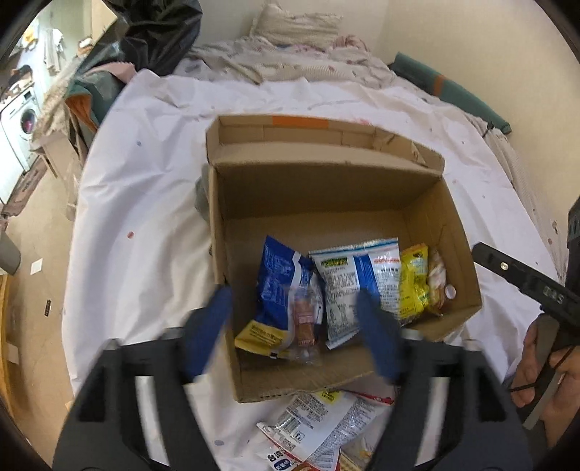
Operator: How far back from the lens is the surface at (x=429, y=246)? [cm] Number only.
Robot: 27.8
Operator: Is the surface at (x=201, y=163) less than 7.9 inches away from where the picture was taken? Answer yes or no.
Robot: no
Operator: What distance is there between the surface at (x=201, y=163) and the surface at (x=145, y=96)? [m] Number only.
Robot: 0.220
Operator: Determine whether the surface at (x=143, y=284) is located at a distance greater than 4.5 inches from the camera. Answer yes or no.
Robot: yes
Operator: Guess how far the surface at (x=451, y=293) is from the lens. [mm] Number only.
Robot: 237
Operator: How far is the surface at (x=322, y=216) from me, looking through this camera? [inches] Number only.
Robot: 11.5
